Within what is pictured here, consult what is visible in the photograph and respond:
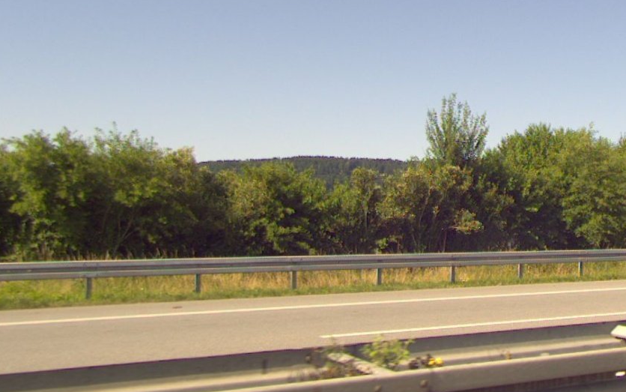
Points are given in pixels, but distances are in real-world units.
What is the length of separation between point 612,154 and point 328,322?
23593 mm

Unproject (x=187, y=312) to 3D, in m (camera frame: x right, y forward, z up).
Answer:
(-1.89, 12.04, -1.75)

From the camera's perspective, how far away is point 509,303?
12095 mm

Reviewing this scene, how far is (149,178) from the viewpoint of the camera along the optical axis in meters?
23.5

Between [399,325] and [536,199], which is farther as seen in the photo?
[536,199]

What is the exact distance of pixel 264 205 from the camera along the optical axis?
25.8 meters

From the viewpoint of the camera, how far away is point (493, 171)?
29.4 meters

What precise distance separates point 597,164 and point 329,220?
12362 mm

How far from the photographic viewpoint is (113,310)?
1251 centimetres

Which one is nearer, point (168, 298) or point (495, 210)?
point (168, 298)

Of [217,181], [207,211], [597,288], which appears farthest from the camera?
[217,181]

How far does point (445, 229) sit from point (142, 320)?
768 inches

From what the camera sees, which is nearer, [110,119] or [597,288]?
[597,288]

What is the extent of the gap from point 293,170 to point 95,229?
22.2ft

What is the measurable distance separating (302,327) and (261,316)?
161 cm

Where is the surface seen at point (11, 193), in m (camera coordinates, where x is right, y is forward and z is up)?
(-8.55, 23.33, 0.08)

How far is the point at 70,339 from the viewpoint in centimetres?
952

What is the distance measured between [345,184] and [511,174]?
270 inches

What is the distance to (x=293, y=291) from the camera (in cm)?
1518

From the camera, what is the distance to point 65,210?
2371 cm

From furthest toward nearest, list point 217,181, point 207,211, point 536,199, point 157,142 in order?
1. point 536,199
2. point 217,181
3. point 207,211
4. point 157,142

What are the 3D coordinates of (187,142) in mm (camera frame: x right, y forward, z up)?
(-4260, 27050, 1786)

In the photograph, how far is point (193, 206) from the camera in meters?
25.9
